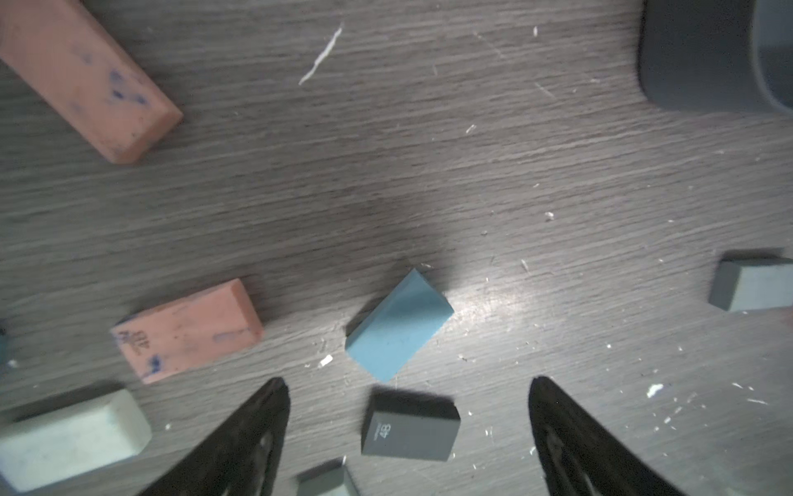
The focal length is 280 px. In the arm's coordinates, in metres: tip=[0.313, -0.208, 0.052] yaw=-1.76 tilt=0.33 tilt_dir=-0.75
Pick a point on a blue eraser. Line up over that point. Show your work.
Blue eraser: at (399, 327)
Spot straight below the gripper: (393, 351)
Gap right in the image ≈ 0.003 m
Gap up in the image ≈ 0.011 m
Image right, in the arm's axes = (cos(yaw), sin(yaw)) = (cos(-1.76), sin(-1.76)) = (-0.188, -0.982)
Image up, in the arm's axes = (-sin(yaw), cos(yaw)) = (0.982, -0.188)
Move = gap right × image right + gap up × image up = 0.003 × (-0.188, -0.982) + 0.011 × (0.982, -0.188) = (0.010, -0.005) m
Goal = tip + move = (0.313, -0.208) + (0.010, -0.005) = (0.323, -0.213) m
Distance to move = √(0.010² + (-0.005)²) = 0.011 m
Lined up before moving (within 0.02 m)? 0.011 < 0.02, so yes
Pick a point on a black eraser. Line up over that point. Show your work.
Black eraser: at (410, 429)
Spot straight below the gripper: (393, 351)
Gap right in the image ≈ 0.008 m
Gap up in the image ≈ -0.040 m
Image right, in the arm's axes = (cos(yaw), sin(yaw)) = (cos(-1.76), sin(-1.76)) = (-0.188, -0.982)
Image up, in the arm's axes = (-sin(yaw), cos(yaw)) = (0.982, -0.188)
Move = gap right × image right + gap up × image up = 0.008 × (-0.188, -0.982) + (-0.040) × (0.982, -0.188) = (-0.041, 0.000) m
Goal = tip + move = (0.313, -0.208) + (-0.041, 0.000) = (0.272, -0.208) m
Distance to move = √((-0.041)² + 0.000²) = 0.041 m
Lined up before moving (within 0.02 m)? 0.041 ≥ 0.02, so no
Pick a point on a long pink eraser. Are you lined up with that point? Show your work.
Long pink eraser: at (86, 77)
Spot straight below the gripper: (393, 351)
Gap right in the image ≈ -0.093 m
Gap up in the image ≈ 0.097 m
Image right, in the arm's axes = (cos(yaw), sin(yaw)) = (cos(-1.76), sin(-1.76)) = (-0.188, -0.982)
Image up, in the arm's axes = (-sin(yaw), cos(yaw)) = (0.982, -0.188)
Move = gap right × image right + gap up × image up = -0.093 × (-0.188, -0.982) + 0.097 × (0.982, -0.188) = (0.113, 0.073) m
Goal = tip + move = (0.313, -0.208) + (0.113, 0.073) = (0.426, -0.135) m
Distance to move = √(0.113² + 0.073²) = 0.135 m
Lined up (within 0.02 m)? 0.135 ≥ 0.02, so no
